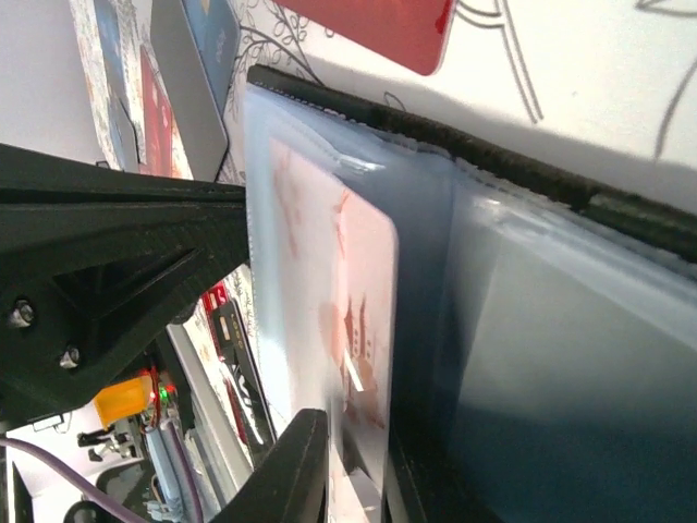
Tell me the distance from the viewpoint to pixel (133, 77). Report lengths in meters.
The camera is 0.276 meters from pixel (133, 77).
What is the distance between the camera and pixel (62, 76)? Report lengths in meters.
Estimated at 0.549 meters.
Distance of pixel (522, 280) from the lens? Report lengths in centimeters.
It's 6.1 centimeters away.
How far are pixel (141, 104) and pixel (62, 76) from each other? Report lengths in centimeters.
Close to 37.3 centimeters.
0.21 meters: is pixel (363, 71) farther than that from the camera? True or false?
false
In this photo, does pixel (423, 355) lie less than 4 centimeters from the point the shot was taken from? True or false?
false
